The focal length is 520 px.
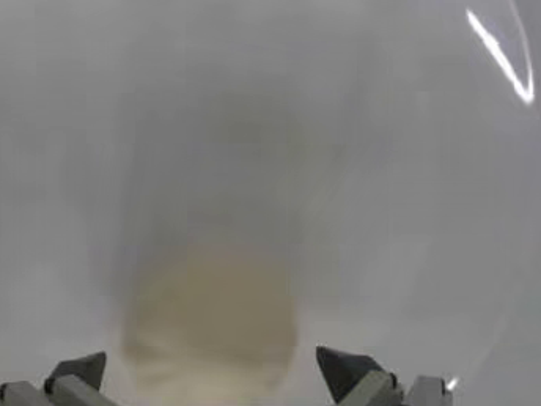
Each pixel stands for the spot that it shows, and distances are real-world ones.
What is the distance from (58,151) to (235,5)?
0.334ft

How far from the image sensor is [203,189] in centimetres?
23.9

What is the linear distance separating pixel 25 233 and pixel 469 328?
0.741ft

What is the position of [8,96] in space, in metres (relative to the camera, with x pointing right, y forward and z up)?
(-0.108, 0.204, 0.044)

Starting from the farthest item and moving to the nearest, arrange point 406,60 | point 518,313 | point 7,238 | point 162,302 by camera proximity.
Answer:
1. point 518,313
2. point 406,60
3. point 162,302
4. point 7,238

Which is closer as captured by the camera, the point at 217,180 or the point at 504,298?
the point at 217,180

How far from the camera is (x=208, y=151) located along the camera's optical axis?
239mm

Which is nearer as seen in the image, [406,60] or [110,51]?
[110,51]

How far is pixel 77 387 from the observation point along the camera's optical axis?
0.525ft

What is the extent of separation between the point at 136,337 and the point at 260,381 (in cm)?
6.7

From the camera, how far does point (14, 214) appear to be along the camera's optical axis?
0.208 metres

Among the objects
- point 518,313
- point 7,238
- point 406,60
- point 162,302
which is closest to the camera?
point 7,238

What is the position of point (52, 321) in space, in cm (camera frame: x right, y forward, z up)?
(-9.7, 21.7, -5.3)

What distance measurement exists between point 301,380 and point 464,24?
18.6cm

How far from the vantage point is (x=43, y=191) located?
212 mm

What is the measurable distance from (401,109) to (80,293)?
0.582ft

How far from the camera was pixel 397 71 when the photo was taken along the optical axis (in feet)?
0.875

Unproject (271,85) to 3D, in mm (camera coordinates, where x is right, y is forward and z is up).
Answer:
(-1, 248, 54)

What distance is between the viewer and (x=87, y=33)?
215 millimetres

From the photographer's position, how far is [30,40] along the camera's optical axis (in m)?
0.206

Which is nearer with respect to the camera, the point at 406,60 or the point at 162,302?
the point at 162,302

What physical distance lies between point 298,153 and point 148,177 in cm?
7.3

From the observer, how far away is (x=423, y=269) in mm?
278
